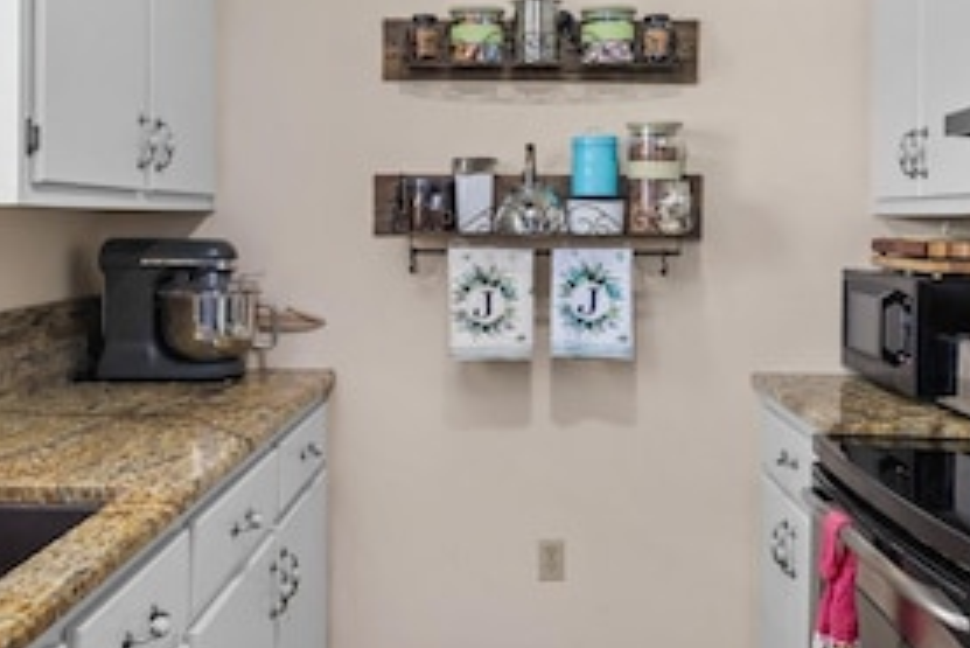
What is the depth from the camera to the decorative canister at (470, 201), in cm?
281.6
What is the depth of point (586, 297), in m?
2.80
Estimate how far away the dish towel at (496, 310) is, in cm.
283.0
